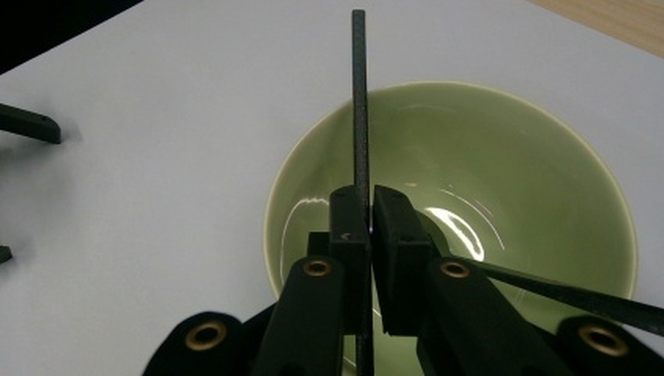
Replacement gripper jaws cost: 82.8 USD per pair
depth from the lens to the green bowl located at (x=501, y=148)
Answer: 14.8 centimetres.
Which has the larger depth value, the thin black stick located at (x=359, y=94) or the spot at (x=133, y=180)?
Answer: The spot at (x=133, y=180).
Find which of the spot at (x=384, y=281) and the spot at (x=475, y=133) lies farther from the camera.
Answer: The spot at (x=475, y=133).
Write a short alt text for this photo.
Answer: A black robot gripper holds a thin dark stick over a light green bowl on a pale surface.
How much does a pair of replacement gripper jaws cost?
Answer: A pair of replacement gripper jaws costs 82.8 USD.
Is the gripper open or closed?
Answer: The gripper is closed, with a thin dark stick between its jaws.
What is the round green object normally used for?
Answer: Holding food
